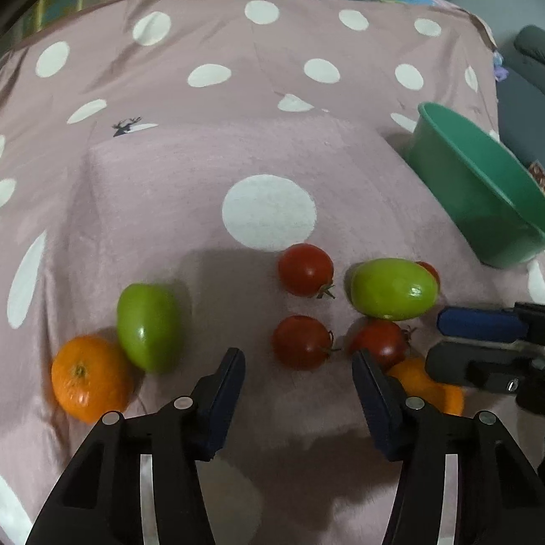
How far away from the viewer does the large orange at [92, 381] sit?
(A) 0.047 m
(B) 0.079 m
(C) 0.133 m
(B) 0.079 m
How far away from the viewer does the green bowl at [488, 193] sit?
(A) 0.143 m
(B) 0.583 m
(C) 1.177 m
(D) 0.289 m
(A) 0.143 m
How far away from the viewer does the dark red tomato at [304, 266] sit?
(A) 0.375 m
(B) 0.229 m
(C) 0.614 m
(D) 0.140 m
(D) 0.140 m
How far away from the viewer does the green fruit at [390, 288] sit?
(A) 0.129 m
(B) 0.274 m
(A) 0.129 m
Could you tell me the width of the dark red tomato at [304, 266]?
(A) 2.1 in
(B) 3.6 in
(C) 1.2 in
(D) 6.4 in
(C) 1.2 in
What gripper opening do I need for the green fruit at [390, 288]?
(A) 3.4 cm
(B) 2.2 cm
(A) 3.4 cm
